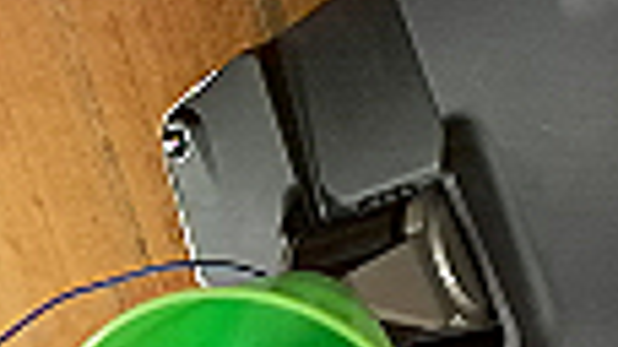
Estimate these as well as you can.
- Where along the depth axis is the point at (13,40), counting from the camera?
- About 141.0 cm
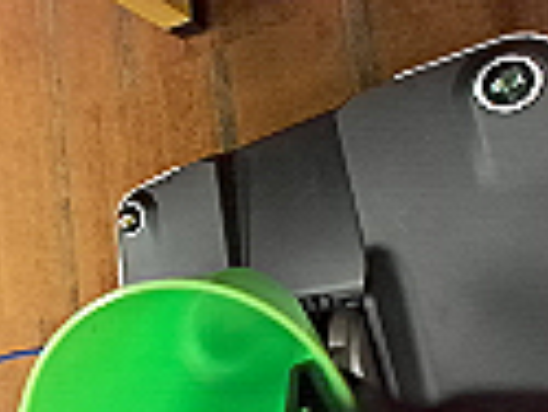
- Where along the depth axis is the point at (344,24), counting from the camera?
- About 75.3 cm
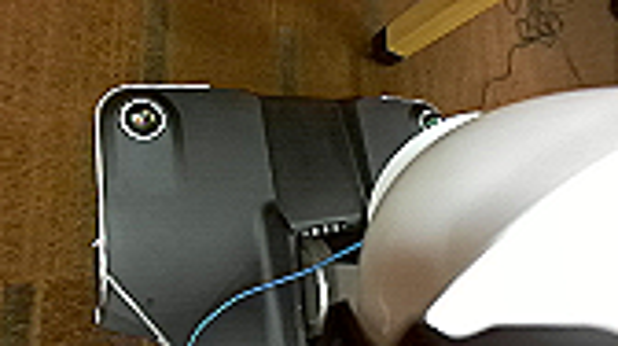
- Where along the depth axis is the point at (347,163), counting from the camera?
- About 61.3 cm
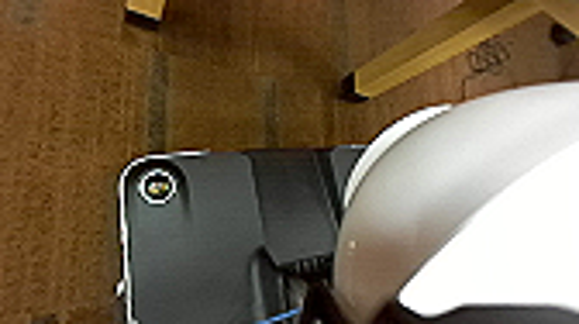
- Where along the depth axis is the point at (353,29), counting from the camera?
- About 117.5 cm
